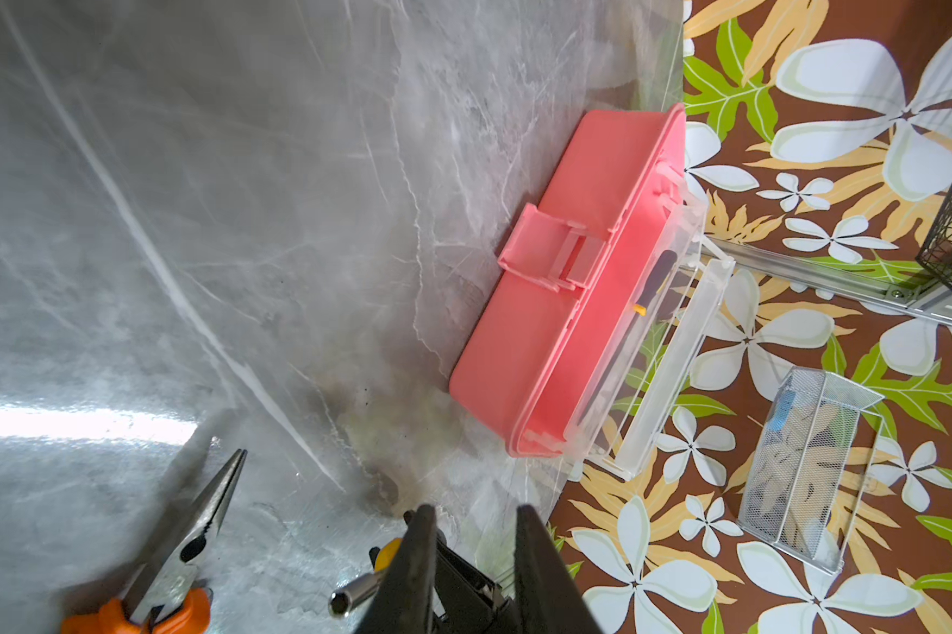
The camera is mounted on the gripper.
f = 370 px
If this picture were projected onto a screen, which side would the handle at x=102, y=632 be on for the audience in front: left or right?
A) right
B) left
B) left
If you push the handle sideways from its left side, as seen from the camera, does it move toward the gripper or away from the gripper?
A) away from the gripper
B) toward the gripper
B) toward the gripper
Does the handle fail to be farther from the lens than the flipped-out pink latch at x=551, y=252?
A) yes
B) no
A) yes
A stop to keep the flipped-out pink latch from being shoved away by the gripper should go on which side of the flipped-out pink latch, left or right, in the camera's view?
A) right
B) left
A) right
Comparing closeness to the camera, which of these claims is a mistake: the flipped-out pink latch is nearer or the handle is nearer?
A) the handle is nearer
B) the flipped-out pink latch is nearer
B) the flipped-out pink latch is nearer
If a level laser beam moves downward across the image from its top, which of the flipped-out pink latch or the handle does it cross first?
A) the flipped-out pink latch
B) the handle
A) the flipped-out pink latch
